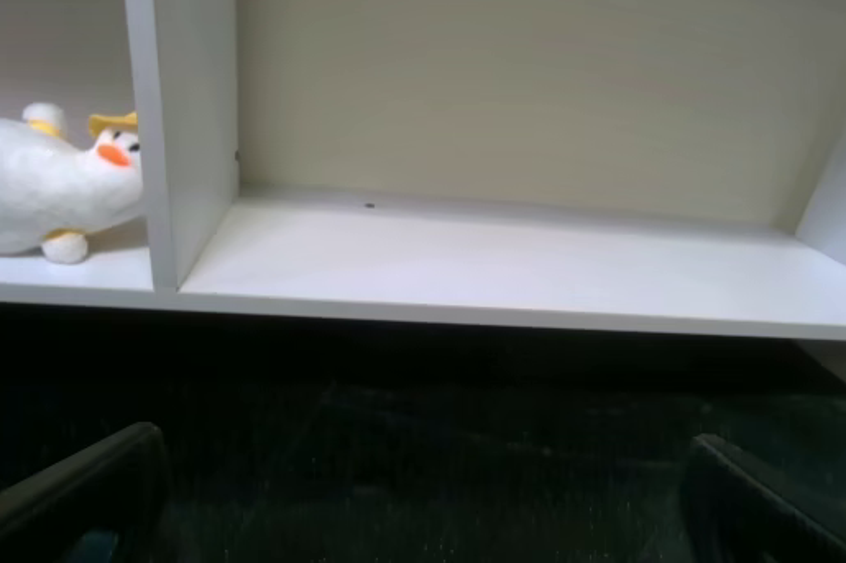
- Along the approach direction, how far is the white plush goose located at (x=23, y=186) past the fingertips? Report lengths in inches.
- ~7.1 in
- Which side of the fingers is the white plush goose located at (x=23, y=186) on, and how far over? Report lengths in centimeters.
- left 22.7 cm
